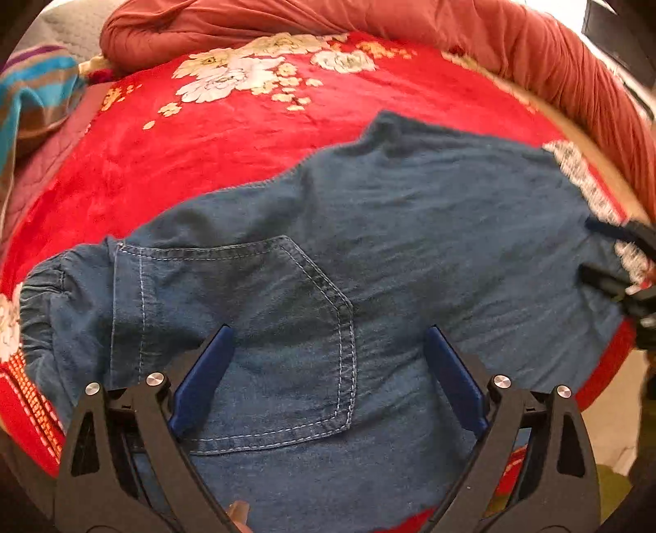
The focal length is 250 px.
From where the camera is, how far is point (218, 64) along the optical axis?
0.306 meters

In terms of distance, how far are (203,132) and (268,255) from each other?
0.167m

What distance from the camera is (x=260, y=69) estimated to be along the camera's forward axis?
0.277 metres

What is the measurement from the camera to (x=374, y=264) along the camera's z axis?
118 mm

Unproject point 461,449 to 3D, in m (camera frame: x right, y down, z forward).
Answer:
(0.058, 0.081, 0.075)

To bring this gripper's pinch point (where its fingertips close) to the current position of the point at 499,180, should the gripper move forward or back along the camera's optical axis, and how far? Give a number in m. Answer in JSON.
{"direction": "forward", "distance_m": 0.030}

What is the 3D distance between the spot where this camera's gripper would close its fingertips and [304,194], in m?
0.073

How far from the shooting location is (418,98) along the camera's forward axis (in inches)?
9.84

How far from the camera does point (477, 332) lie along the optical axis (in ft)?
0.338

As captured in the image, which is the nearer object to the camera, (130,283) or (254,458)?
(254,458)

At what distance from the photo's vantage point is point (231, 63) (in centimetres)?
30.2

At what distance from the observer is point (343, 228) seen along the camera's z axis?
128 mm

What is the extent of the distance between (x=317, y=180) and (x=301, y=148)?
0.190 feet

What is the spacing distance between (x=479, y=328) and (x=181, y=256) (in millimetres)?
151

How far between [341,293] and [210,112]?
0.244 metres

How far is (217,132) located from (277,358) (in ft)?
0.665

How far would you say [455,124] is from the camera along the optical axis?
22.2 centimetres

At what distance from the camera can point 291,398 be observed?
0.086 metres

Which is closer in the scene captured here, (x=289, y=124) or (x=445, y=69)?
(x=289, y=124)

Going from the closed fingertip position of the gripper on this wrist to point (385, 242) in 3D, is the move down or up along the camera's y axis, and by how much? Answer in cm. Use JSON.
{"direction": "up", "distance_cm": 4.5}

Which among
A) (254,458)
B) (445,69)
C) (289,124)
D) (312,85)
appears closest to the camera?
(254,458)

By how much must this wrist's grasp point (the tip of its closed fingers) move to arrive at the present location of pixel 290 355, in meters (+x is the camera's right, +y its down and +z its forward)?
(-0.014, 0.002, -0.035)

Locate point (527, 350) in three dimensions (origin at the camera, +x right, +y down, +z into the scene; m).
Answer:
(0.105, 0.047, 0.096)

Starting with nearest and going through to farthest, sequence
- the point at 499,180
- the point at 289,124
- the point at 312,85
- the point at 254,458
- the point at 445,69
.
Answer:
the point at 254,458
the point at 499,180
the point at 289,124
the point at 312,85
the point at 445,69

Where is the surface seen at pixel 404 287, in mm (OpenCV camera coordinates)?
(36, 12, 113)

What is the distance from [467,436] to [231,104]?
33.0 cm

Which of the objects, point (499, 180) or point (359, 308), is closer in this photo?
point (359, 308)
